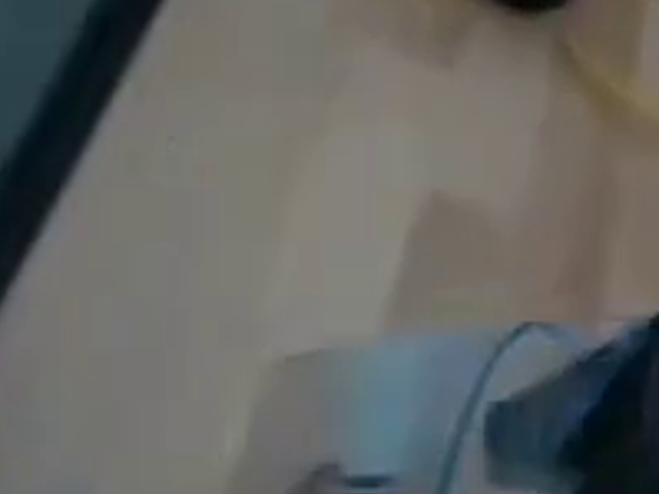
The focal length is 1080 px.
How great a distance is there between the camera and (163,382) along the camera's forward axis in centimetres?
36.8

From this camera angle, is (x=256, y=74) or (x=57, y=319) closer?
(x=57, y=319)

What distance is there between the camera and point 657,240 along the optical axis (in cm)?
46.2

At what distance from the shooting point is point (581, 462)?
17.3 centimetres

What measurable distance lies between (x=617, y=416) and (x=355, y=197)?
0.263 m

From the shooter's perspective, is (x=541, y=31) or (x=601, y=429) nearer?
(x=601, y=429)

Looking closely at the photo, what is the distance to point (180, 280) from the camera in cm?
38.9

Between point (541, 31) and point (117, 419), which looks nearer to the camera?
point (117, 419)

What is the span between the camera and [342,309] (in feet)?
1.314

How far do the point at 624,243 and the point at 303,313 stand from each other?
0.498 feet

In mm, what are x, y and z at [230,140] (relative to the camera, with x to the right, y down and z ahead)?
(-35, -39, 425)

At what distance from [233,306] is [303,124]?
0.288 feet

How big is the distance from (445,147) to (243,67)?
8.6cm

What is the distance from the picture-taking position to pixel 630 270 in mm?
450

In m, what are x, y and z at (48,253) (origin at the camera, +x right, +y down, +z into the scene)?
(-0.090, 0.003, 0.381)

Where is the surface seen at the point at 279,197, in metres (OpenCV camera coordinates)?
(-0.017, -0.018, 0.418)

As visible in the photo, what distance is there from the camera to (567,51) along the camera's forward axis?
1.652ft

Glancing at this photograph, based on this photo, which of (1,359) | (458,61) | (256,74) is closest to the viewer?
(1,359)

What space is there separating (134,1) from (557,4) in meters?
0.193

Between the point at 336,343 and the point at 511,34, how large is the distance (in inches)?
7.40

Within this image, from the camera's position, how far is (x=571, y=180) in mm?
464

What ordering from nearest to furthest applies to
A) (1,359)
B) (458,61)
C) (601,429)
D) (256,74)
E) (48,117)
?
(601,429)
(1,359)
(48,117)
(256,74)
(458,61)

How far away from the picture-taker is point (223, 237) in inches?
15.82
